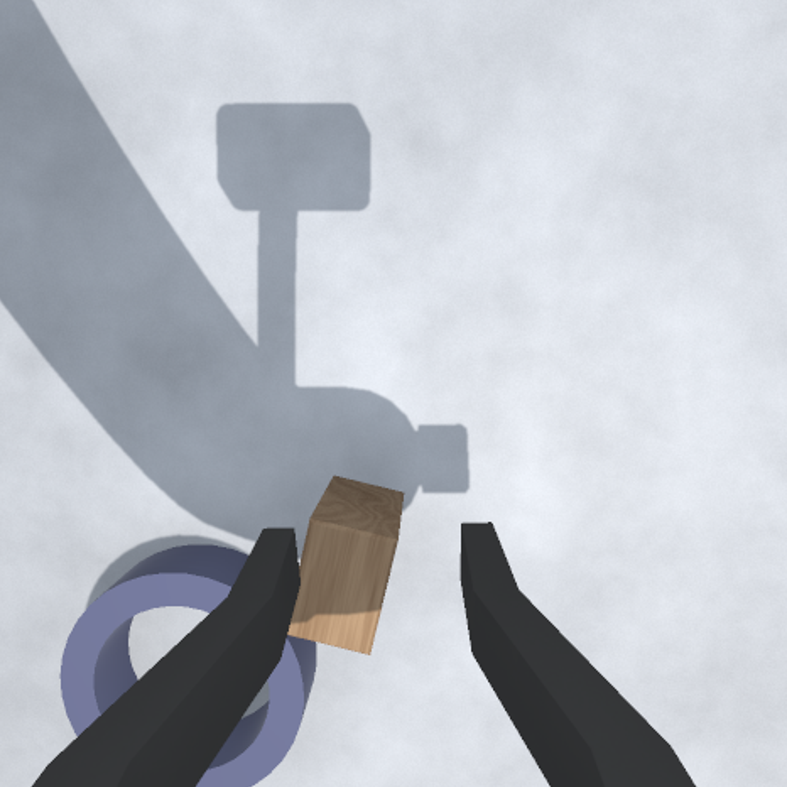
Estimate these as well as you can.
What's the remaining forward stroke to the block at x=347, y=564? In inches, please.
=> About 0.5 inches
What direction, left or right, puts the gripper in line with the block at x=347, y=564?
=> Left
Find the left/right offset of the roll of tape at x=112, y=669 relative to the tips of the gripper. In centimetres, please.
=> Left by 12.4 centimetres
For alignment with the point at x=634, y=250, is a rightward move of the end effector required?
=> Yes
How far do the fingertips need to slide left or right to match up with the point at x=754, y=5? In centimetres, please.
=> Right by 14.5 centimetres
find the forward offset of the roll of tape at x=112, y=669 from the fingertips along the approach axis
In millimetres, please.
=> About 37 millimetres
